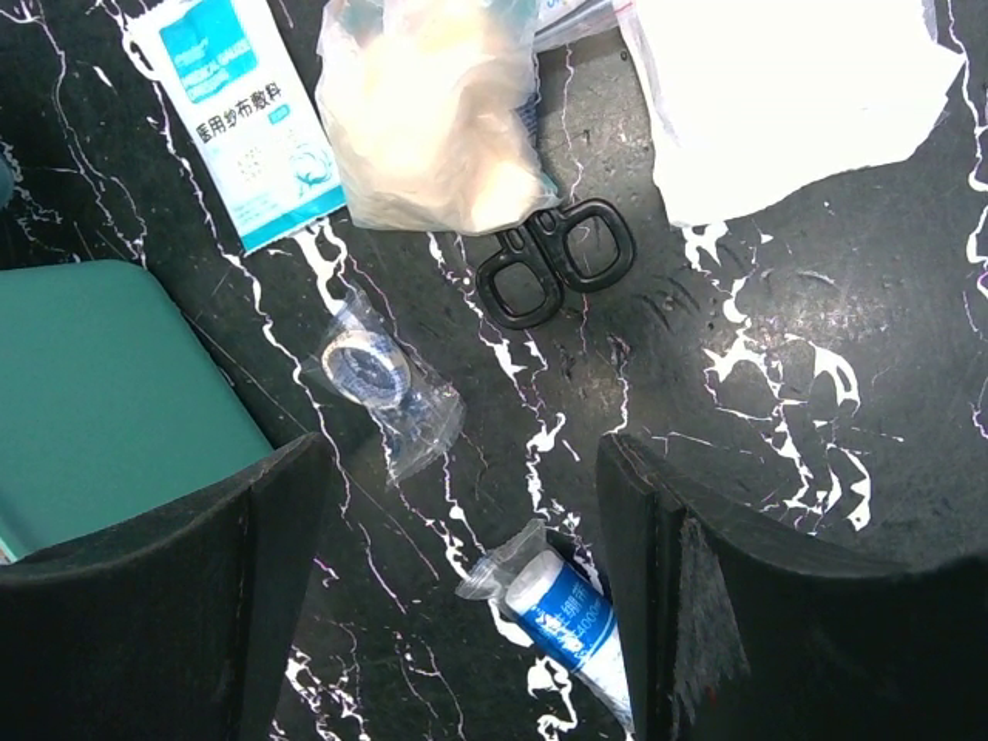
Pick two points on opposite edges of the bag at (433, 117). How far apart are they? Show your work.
True size ≈ 6.2 cm
Opposite edges: (323, 117), (517, 117)
Size in pixels = 517 − 323 = 194 px
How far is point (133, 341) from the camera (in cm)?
24.8
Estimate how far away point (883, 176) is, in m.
0.205
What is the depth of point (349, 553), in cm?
30.4
